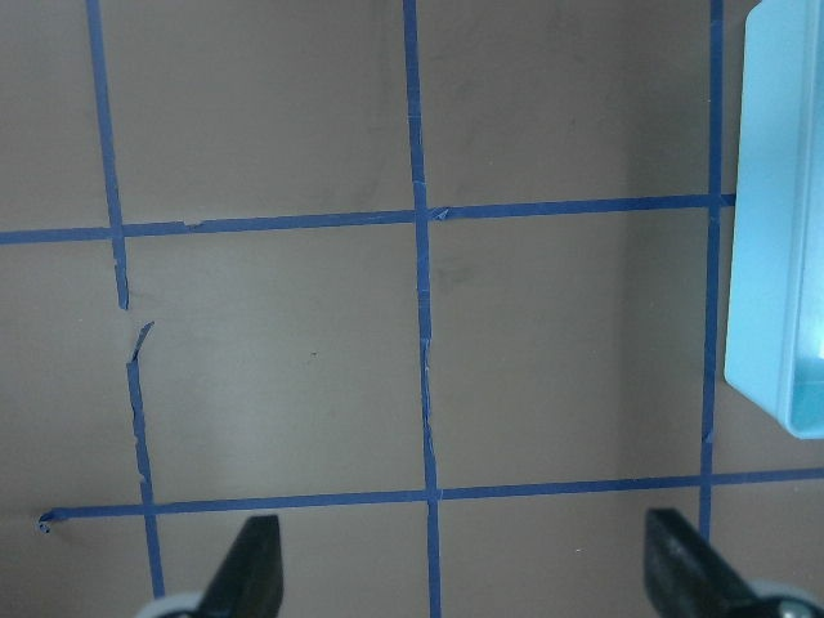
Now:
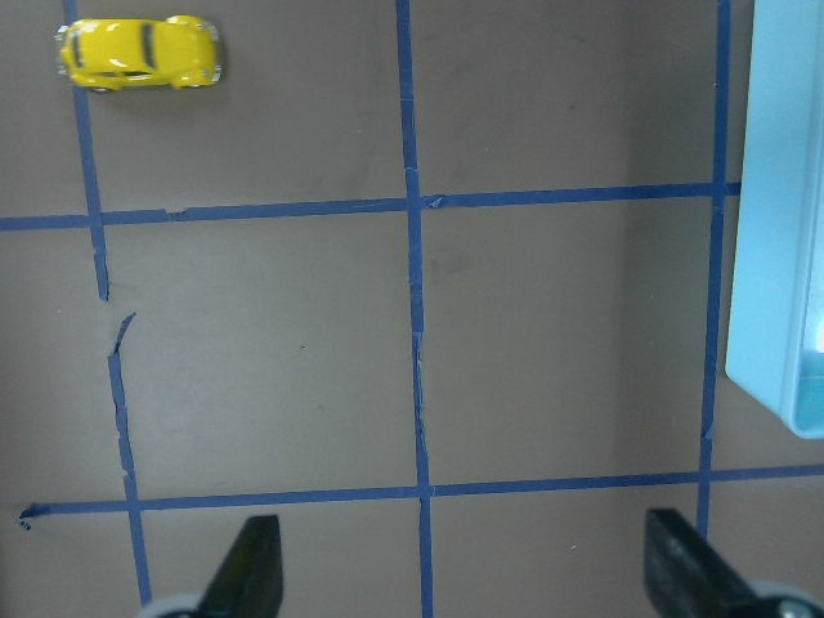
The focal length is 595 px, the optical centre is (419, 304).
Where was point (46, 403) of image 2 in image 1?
[67, 409]
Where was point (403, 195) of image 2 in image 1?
[411, 207]
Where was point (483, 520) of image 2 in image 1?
[489, 524]
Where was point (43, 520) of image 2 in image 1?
[61, 524]
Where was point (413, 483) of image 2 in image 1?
[421, 487]
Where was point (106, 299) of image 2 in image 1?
[125, 308]
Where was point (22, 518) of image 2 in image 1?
[41, 521]
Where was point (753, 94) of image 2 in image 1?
[746, 110]
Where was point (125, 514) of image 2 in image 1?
[141, 518]
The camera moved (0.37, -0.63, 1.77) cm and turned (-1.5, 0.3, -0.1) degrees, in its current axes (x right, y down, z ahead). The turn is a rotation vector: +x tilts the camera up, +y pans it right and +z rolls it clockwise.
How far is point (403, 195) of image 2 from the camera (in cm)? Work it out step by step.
Same point in image 1: (411, 207)
Lens distortion: small
Without the rotation = (411, 207) rotated by (1.5, -0.3, 0.1) degrees = (408, 191)
Parallax in x = 408 − 403 = 5 px, too small to triangulate
Depth ≈ 46.1 cm
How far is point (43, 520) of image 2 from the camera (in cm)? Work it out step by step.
Same point in image 1: (61, 524)
Lens distortion: small
Without the rotation = (61, 524) rotated by (1.5, -0.3, 0.1) degrees = (60, 506)
Parallax in x = 60 − 43 = 17 px
Pixels from centre = 60 − 419 = -359 px
Depth = (focal length × move right − pixels from centre × move ahead) / parallax = (595 × 0.37 − (-359) × 1.77) / 17 = (220.15 − (-635.43)) / 17 = 855.58 / 17 = 50.3 cm
